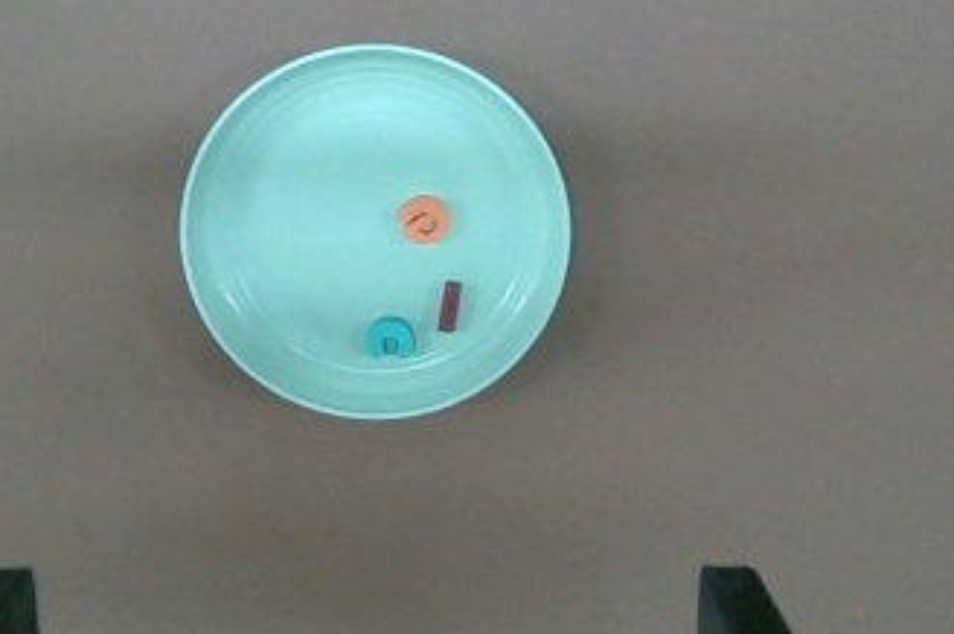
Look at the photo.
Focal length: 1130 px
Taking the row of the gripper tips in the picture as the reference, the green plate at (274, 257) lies above it.
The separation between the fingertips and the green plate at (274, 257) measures 0.438 metres.
